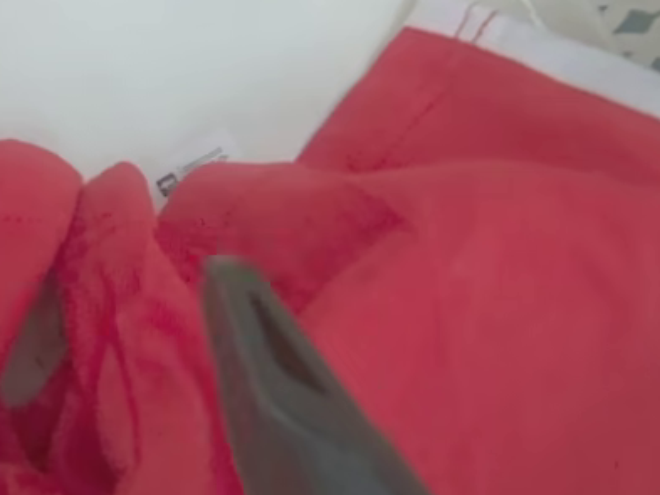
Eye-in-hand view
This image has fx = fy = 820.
Operator: What's the straight distance from the spot at pixel column 96, row 57 over to the spot at pixel column 487, row 31 in metres? Roughly is fine.
Robot: around 0.09 metres
Operator: What's the straight distance from the spot at pixel column 51, row 229 over to the spot at pixel column 227, row 113 in metres? Roughly is fine.
Robot: around 0.07 metres
Operator: What's the straight distance from the spot at pixel column 86, row 94 over to the spot at pixel column 365, row 76 in metres? Roughly is fine.
Robot: around 0.07 metres
